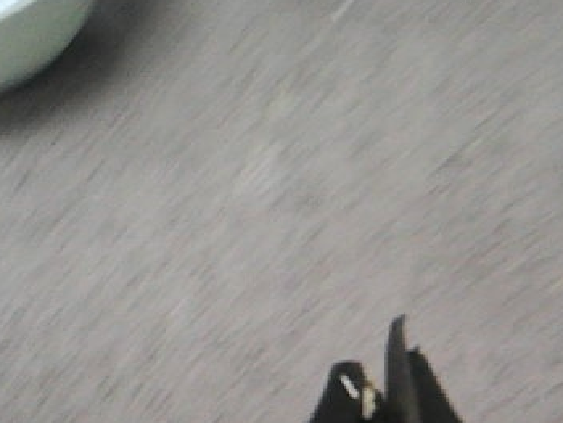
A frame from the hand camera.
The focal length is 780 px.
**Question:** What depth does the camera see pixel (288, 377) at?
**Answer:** 26.2 cm

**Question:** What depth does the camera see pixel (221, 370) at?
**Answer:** 26.7 cm

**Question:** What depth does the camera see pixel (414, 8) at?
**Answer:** 37.3 cm

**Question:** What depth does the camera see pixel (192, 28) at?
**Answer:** 37.8 cm

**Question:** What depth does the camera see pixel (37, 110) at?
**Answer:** 35.2 cm

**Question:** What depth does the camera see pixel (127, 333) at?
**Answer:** 28.0 cm

